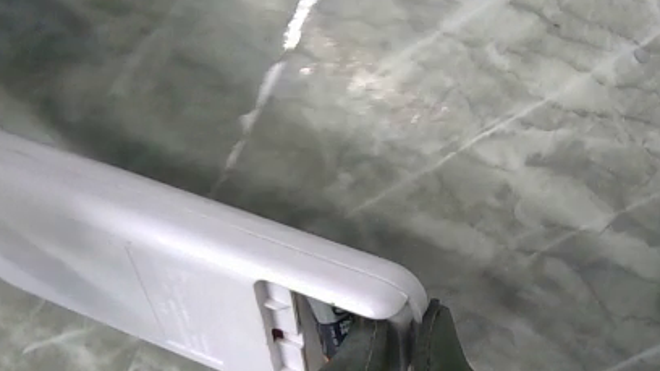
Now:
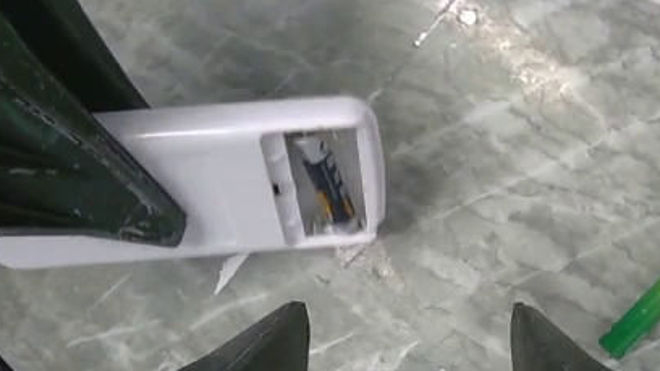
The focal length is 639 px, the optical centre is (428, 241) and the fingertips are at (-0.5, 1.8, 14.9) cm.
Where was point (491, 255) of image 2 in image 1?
[506, 215]
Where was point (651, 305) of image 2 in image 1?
out of view
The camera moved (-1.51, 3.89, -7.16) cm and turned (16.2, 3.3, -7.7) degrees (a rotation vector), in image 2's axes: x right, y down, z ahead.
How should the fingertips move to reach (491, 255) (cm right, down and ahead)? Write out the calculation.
Same point in image 1: (506, 215)
Lens distortion: small
Without the rotation = (506, 215) rotated by (-16.2, -3.3, 7.7) degrees = (461, 407)
Shift in y = 407 - 255 = 152 px
Pixels from centre = 407 - 241 = 166 px
Depth = (focal length * move down - pixels from centre * move ahead) / shift = (639 * 3.89 - 166 * (-7.16)) / 152 = (2485.71 - (-1188.56)) / 152 = 3674.27 / 152 = 24.2 cm
Right of the camera = (x - centre x) * depth / focal length = (491 - 428) * 24.2 / 639 = 2.4 cm
Down from the camera = (y - centre y) * depth / focal length = (255 - 241) * 24.2 / 639 = 0.5 cm
Offset = (right, down, depth) - fingertips = (2.4, 0.5, 24.2) - (-0.5, 1.8, 14.9) = (2.9, -1.3, 9.3) cm
Is that point where the fingertips would close? no
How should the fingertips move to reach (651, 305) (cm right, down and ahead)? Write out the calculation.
Same point in image 1: out of view, so can't triangulate
Estimated depth: about 22.2 cm
Right of the camera = (x - centre x) * depth / focal length = (651 - 428) * 22.2 / 639 = 7.7 cm
Down from the camera = (y - centre y) * depth / focal length = (305 - 241) * 22.2 / 639 = 2.2 cm
Offset = (right, down, depth) - fingertips = (7.7, 2.2, 22.2) - (-0.5, 1.8, 14.9) = (8.2, 0.4, 7.3) cm
Is that point where the fingertips would close? no
